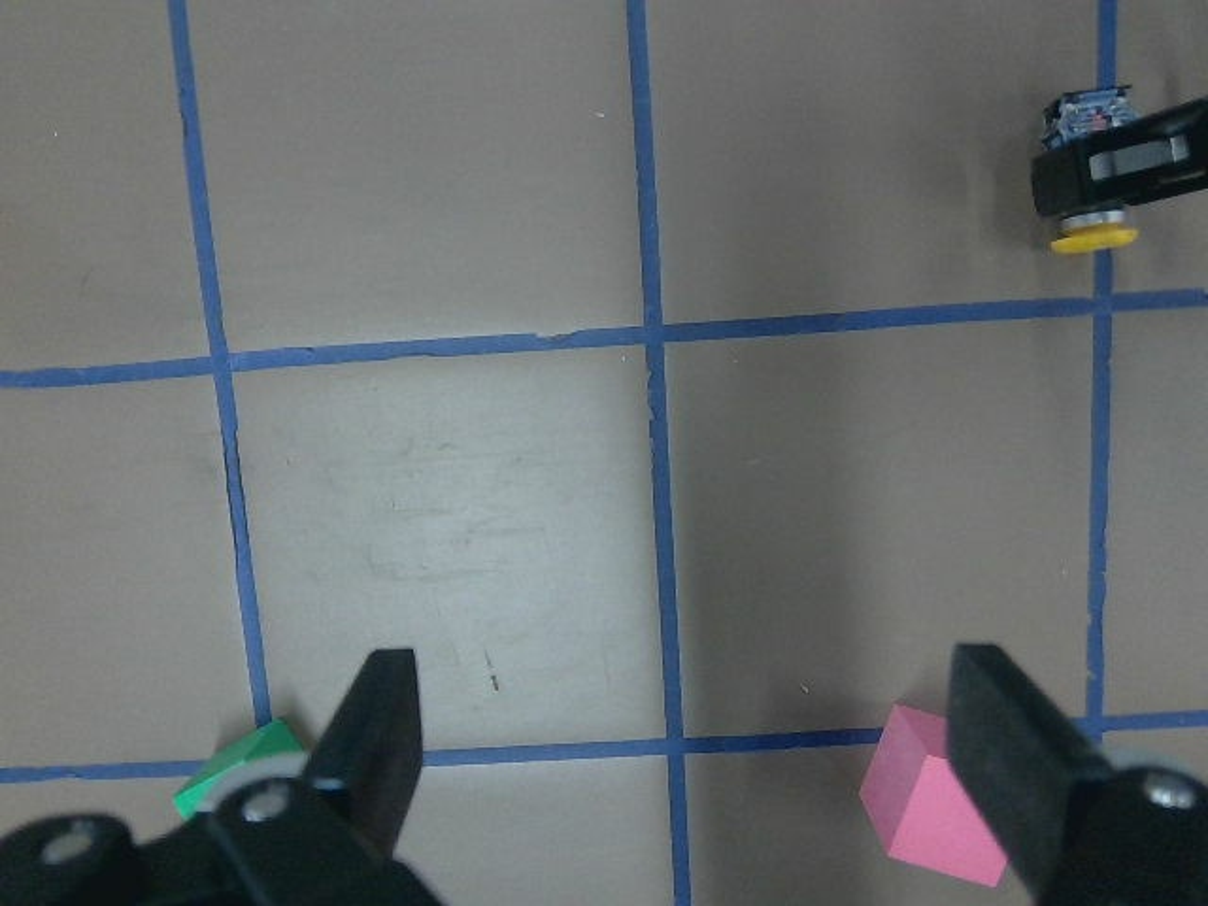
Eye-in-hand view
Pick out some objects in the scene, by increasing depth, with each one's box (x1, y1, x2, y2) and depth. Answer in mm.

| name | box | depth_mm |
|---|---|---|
| pink block | [861, 706, 1008, 887] | 451 |
| green block | [174, 719, 304, 819] | 502 |

